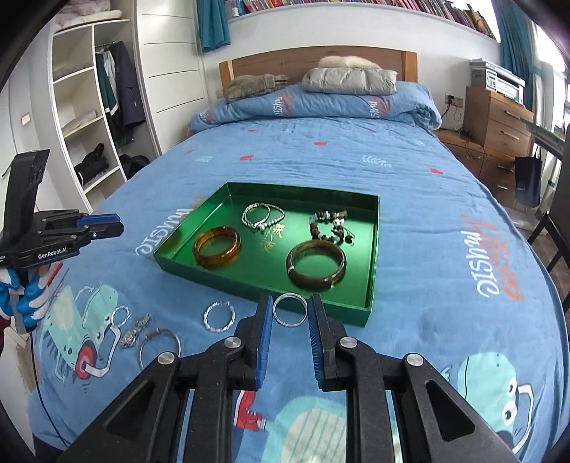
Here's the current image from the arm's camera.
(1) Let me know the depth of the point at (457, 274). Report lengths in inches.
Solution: Roughly 9.3 in.
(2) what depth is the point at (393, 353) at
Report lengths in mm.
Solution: The point at (393, 353) sits about 182 mm away.
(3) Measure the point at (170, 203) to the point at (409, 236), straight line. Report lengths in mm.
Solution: Roughly 508 mm in a straight line.
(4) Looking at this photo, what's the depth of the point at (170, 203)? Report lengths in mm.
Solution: Somewhere near 469 mm.
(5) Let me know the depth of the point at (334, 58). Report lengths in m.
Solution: It's about 0.980 m away.
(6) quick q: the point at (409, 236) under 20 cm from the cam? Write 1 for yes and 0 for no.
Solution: 0
